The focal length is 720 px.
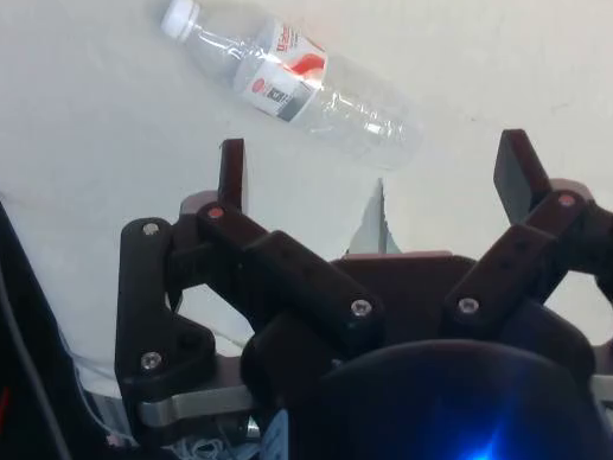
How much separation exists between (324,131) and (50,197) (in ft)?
0.977

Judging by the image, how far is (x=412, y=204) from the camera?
722mm

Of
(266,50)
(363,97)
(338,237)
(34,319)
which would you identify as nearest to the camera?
(266,50)

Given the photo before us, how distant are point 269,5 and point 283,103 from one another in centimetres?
7.9

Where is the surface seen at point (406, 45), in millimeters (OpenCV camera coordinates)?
(81, -151, 599)

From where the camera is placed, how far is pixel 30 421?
1137 mm

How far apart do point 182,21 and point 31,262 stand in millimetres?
342

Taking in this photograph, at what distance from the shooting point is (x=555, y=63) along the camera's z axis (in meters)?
0.615

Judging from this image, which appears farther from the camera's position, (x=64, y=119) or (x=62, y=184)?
(x=62, y=184)

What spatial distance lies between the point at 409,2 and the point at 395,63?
54 millimetres

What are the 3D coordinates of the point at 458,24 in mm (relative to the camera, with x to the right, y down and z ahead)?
(121, -164, 587)

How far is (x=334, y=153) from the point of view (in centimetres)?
67.6

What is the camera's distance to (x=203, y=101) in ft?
2.074

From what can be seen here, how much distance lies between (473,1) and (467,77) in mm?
69

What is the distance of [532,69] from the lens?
0.618 m

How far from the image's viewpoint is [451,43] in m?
0.599

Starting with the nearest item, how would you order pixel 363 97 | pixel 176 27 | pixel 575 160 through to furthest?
pixel 176 27 → pixel 363 97 → pixel 575 160

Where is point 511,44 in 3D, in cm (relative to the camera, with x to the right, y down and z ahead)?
(16.7, -15.1, 60.1)

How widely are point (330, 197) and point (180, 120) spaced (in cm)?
16.6

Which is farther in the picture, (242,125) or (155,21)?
(242,125)

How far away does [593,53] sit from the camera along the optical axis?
0.610 meters

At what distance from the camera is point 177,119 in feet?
2.115
